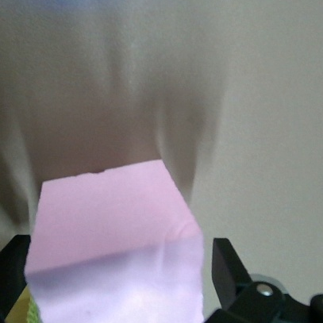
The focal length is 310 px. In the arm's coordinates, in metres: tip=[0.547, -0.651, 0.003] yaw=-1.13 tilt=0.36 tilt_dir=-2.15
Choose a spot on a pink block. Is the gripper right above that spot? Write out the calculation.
Pink block: at (117, 245)
Going straight down, the gripper lands at: (119, 238)
Gap right in the picture ≈ -0.006 m
Gap up in the picture ≈ 0.046 m (measured in the arm's xy plane; from this camera angle, the point appears below the landing spot)
Picture right, in the arm's axes = (cos(yaw), sin(yaw)) = (cos(-1.13), sin(-1.13)) = (0.427, -0.904)
Picture up, in the arm's axes = (-sin(yaw), cos(yaw)) = (0.904, 0.427)
Move = gap right × picture right + gap up × picture up = -0.006 × (0.427, -0.904) + 0.046 × (0.904, 0.427) = (0.039, 0.025) m
Goal = tip + move = (0.547, -0.651) + (0.039, 0.025) = (0.586, -0.626) m
Length of the move = √(0.039² + 0.025²) = 0.046 m
Lined up (within 0.02 m)? 0.046 ≥ 0.02, so no
